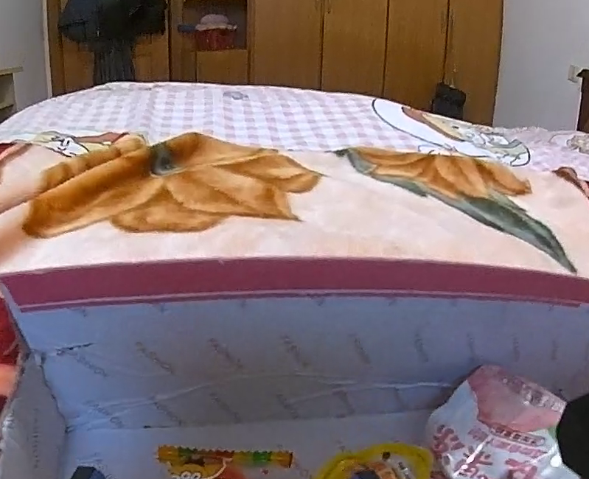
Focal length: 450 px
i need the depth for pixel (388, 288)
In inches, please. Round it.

6 inches

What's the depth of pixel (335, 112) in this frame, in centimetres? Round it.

85 centimetres

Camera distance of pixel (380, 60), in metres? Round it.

2.61 metres

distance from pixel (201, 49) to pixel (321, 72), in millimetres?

778 millimetres

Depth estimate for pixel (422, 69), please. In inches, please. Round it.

104 inches

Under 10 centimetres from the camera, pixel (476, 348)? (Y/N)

N

